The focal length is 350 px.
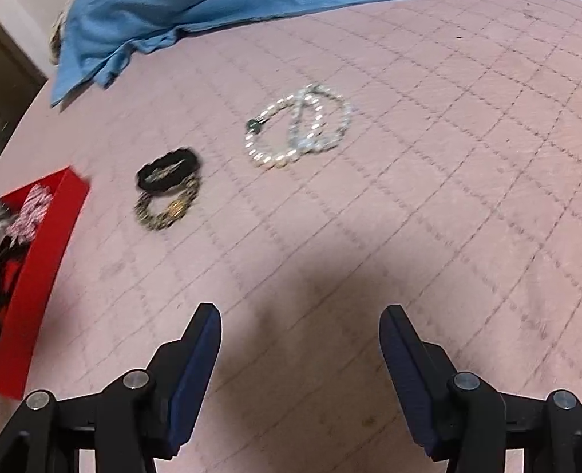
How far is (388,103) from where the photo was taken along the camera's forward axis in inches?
9.08

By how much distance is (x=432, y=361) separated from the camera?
0.078m

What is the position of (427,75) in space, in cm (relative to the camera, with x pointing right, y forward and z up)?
(10.3, 23.0, 12.0)

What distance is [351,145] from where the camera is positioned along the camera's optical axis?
22.5 centimetres

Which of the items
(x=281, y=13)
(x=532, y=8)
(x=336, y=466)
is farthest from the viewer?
(x=281, y=13)

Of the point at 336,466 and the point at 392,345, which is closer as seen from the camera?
the point at 392,345

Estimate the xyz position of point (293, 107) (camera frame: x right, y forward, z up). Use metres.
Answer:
(0.002, 0.264, 0.102)

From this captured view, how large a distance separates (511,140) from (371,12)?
0.725 ft

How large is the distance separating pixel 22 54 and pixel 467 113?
1.395 metres

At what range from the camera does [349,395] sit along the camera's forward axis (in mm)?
149

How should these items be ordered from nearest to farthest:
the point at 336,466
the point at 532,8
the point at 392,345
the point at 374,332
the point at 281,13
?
the point at 392,345, the point at 336,466, the point at 374,332, the point at 532,8, the point at 281,13

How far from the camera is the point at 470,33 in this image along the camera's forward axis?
237 millimetres

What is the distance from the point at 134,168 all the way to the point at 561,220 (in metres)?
0.342

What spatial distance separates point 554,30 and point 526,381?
28.6 cm

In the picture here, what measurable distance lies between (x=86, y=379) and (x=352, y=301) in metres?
0.193

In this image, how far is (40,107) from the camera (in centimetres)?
61.4

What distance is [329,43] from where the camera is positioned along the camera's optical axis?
0.970ft

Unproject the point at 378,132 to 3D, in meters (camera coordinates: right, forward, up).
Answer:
(0.058, 0.221, 0.069)

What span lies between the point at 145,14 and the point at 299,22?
297 millimetres

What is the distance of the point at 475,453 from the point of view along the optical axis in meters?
0.049

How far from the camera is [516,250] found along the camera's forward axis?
0.491 feet

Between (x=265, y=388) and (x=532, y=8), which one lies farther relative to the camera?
(x=532, y=8)
